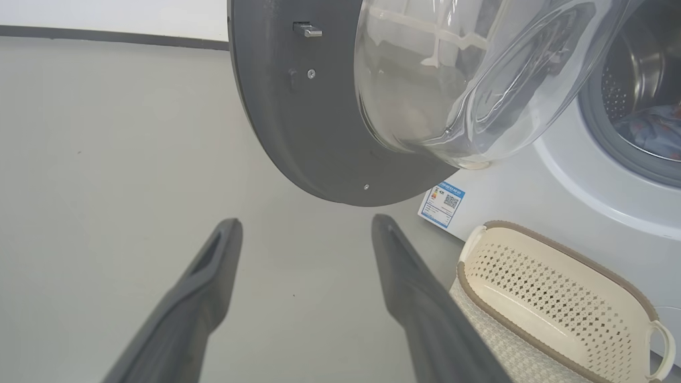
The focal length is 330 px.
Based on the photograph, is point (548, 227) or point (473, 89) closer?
point (473, 89)

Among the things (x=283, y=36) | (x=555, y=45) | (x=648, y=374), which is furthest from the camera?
(x=648, y=374)

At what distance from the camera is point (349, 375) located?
19.34 inches

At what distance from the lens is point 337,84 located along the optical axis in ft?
0.841

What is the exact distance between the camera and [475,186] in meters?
0.641

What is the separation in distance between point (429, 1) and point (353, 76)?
0.250 feet

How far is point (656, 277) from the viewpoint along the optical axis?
52.6cm

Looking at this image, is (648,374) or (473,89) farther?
(648,374)

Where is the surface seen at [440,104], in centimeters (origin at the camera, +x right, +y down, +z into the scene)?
(7.6, -6.6, 25.1)

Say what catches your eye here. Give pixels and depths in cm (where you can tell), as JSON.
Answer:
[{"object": "dark skirting strip", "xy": [54, 35]}, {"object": "small metal latch peg", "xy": [307, 32], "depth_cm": 20.5}]

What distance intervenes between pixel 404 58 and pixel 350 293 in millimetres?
457

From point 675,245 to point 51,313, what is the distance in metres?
0.929

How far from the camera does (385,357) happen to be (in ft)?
1.712

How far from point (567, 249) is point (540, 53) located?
0.431m

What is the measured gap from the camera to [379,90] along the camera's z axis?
10.55 inches

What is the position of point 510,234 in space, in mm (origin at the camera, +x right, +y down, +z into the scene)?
(302, 76, 606)

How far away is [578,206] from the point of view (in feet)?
1.800

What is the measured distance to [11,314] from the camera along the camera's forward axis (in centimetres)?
43.2
